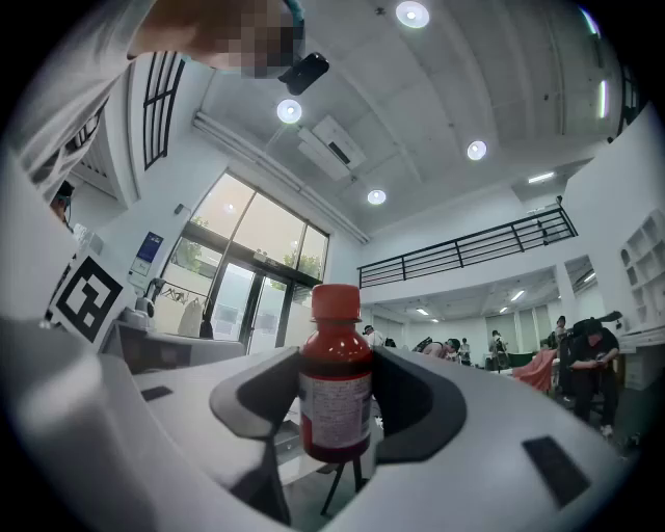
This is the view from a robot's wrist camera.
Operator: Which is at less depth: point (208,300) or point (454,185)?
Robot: point (208,300)
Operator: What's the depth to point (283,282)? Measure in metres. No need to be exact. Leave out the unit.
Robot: 3.6
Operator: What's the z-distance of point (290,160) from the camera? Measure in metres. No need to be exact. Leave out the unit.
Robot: 3.9
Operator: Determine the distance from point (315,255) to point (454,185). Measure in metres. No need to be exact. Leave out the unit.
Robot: 4.7
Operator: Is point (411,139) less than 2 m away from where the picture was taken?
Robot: no
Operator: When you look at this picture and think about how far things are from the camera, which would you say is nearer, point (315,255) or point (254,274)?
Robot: point (254,274)
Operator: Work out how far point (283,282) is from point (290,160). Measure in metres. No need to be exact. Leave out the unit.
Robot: 3.4
